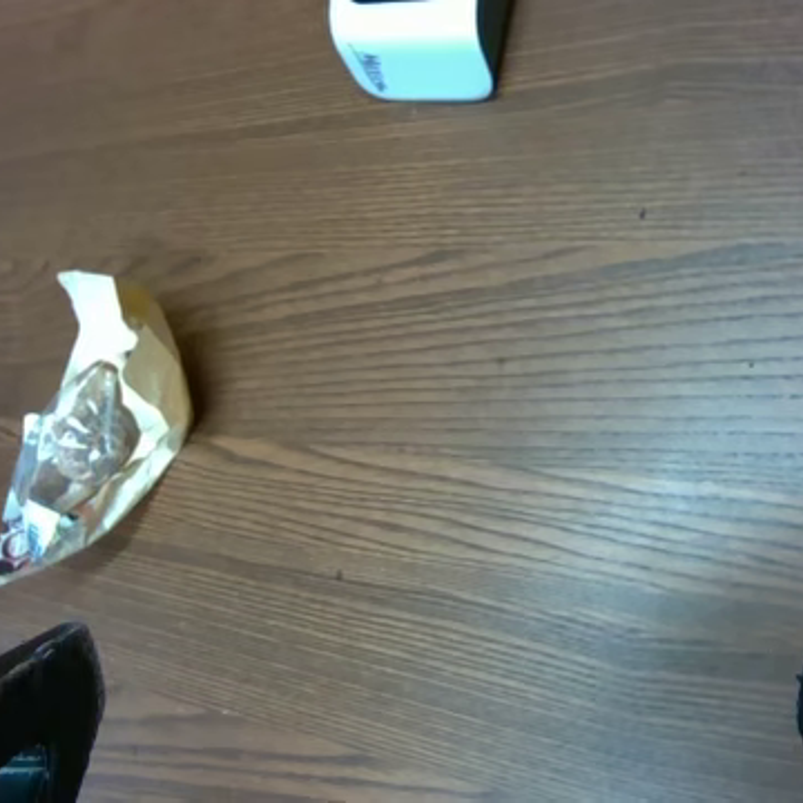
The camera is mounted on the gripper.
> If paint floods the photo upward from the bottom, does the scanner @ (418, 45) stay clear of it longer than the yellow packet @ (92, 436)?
yes
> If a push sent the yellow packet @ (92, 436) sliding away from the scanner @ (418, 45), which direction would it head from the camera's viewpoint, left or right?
left
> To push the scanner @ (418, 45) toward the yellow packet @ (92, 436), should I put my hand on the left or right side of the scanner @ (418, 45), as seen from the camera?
right
